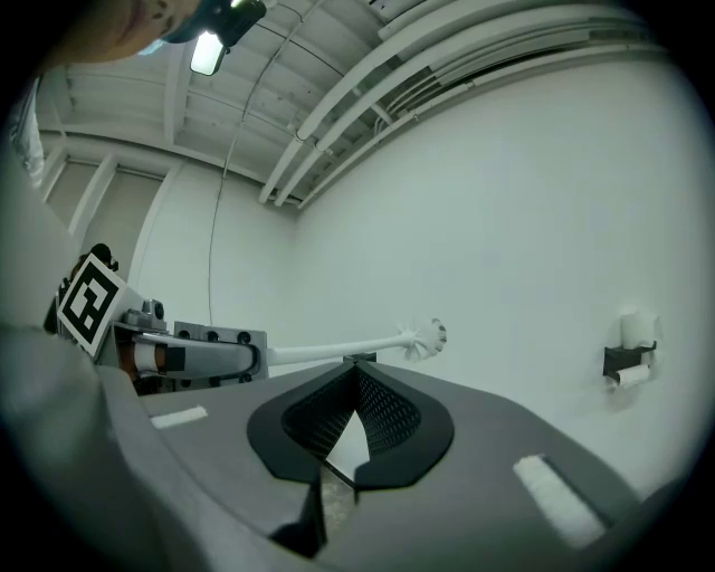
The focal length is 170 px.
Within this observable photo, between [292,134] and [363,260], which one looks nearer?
[363,260]

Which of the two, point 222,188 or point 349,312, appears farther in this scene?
point 222,188

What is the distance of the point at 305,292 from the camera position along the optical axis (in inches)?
57.30

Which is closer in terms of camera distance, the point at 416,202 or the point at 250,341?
the point at 250,341

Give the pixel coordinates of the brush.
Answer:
[426, 335]

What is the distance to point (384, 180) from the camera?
1000 mm

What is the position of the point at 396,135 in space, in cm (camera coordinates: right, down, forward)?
(27.3, -105.3, 99.1)

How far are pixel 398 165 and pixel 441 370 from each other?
1.15 meters

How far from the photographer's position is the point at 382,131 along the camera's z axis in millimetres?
951

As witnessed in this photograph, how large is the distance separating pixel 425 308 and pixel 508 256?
0.40 metres

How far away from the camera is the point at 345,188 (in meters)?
1.31

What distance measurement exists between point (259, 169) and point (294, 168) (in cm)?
38.7

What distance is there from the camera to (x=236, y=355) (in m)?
0.12

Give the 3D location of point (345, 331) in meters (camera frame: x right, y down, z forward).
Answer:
(-0.081, 0.322, 1.034)

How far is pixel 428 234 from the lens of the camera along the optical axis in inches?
29.45

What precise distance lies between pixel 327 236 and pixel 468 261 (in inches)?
41.79

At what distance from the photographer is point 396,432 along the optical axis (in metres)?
0.06

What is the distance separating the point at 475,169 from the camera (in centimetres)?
60.2
